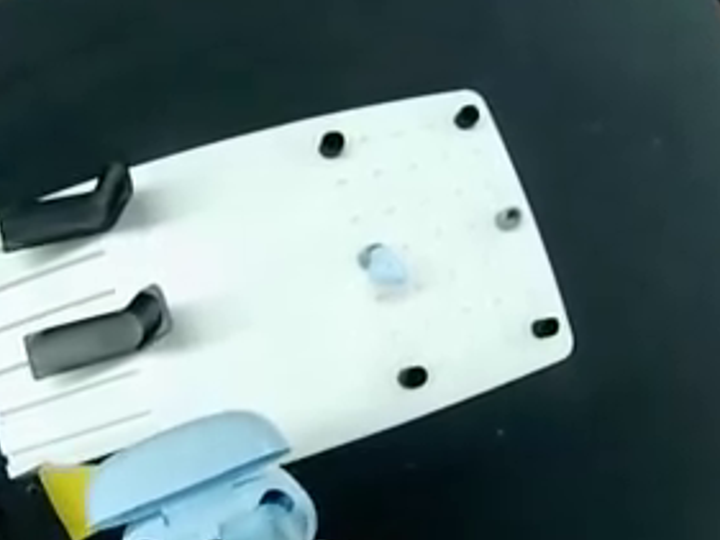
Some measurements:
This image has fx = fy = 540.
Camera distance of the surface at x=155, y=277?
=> 24.0 cm
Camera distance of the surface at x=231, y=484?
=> 10.3 cm
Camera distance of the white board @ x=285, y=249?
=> 25.7 cm
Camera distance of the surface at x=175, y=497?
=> 10.0 cm
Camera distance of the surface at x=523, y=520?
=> 26.7 cm
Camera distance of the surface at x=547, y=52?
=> 33.6 cm
